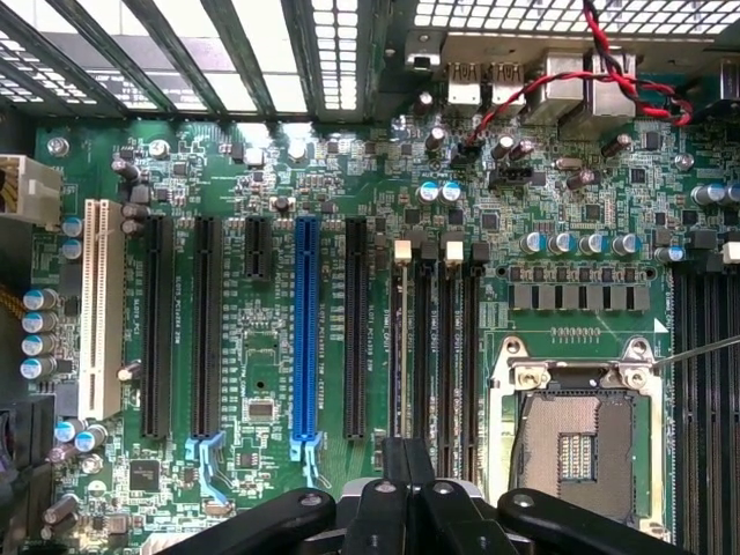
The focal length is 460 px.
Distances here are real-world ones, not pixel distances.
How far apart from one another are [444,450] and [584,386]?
0.218 ft

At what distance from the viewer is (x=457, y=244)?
177mm

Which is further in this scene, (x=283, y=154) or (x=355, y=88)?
(x=283, y=154)

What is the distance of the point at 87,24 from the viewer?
0.128 meters

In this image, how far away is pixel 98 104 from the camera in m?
0.180

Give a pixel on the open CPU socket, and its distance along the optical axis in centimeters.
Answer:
(574, 434), 19.4 centimeters

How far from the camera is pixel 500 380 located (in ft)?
0.631

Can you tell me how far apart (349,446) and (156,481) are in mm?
82

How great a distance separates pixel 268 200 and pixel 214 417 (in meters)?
0.093

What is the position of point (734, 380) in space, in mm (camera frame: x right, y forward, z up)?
(159, 195, -43)

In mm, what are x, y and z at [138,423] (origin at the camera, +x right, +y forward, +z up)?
(-96, 188, -59)

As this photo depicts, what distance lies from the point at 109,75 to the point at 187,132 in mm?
36

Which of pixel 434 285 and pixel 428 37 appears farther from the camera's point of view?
pixel 434 285

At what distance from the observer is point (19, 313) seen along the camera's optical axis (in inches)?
7.23

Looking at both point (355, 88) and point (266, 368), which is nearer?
point (355, 88)

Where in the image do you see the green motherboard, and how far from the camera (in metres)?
[267, 382], 0.192 metres

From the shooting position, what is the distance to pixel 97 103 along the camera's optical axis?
0.179m

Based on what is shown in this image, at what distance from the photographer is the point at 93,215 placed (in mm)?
176

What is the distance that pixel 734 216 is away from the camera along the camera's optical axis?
0.660ft
